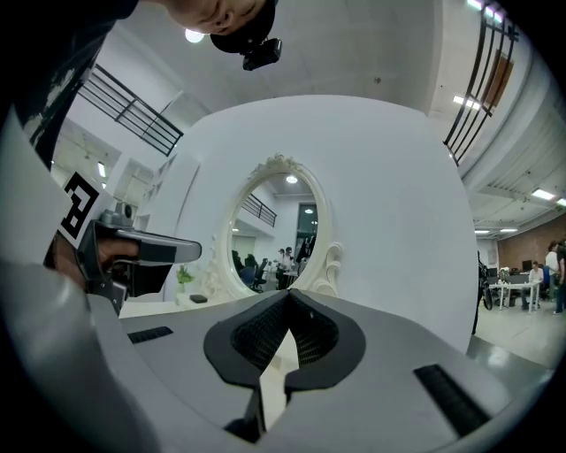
What's the front-to-back distance from the spot at pixel (309, 157) to the spot at pixel (202, 191), relative to the camera, in cm? No need to be exact. Number only. Answer: 32
how far is the spot at pixel (352, 185) from the spot at pixel (309, 157) in real life
Give it in cm. No need to be exact. Number only. Answer: 25
What's the camera's distance to the spot at pixel (243, 131), in cm? No need to be exact. Number only. Answer: 99
